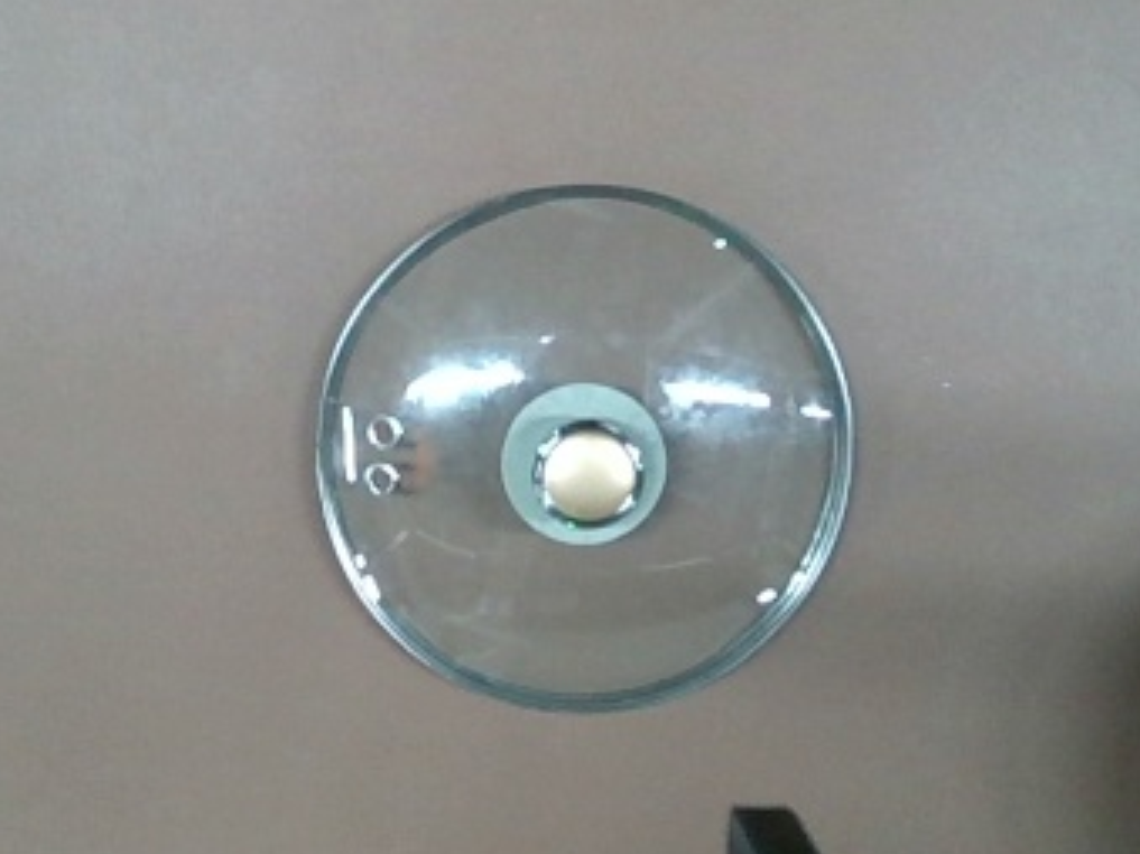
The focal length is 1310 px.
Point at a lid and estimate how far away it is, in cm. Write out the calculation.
Position in the image: (586, 405)
Edges: (317, 447), (849, 447)
Size in pixels = 849 - 317 = 532 px
True size ≈ 24.1 cm
Distance = focal length × true size / size in pixels = 1310 × 24.1 / 532 = 59.3 cm
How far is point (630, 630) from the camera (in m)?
0.60
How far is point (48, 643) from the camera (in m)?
0.61
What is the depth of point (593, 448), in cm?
53.6
